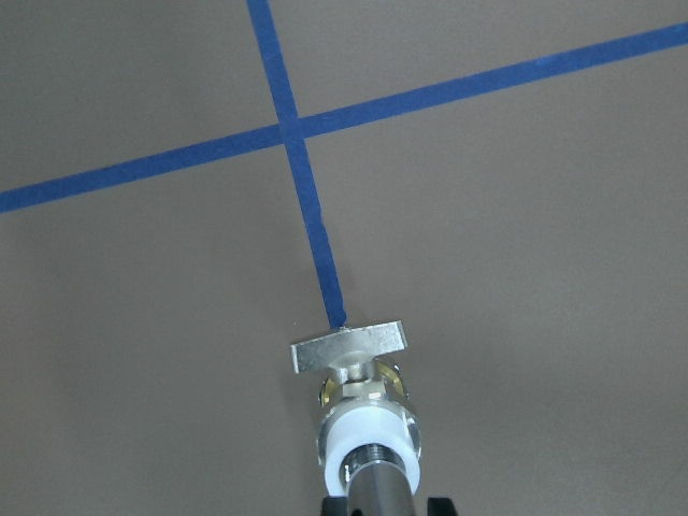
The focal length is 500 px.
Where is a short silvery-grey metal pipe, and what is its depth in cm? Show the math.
Position in the image: (378, 489)
Endpoints: (347, 484), (405, 478)
Apparent span = sqrt((405 - 347)**2 + (484 - 478)**2) = 58 px
Actual span ~ 1.9 cm
Distance from the camera = focal length * actual span / apparent span = 500 * 1.9 / 58 = 16.4 cm
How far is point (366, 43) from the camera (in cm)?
23.8
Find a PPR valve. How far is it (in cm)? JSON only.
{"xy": [369, 425], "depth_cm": 18.1}
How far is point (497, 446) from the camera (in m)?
0.27
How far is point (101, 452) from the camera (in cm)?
27.4
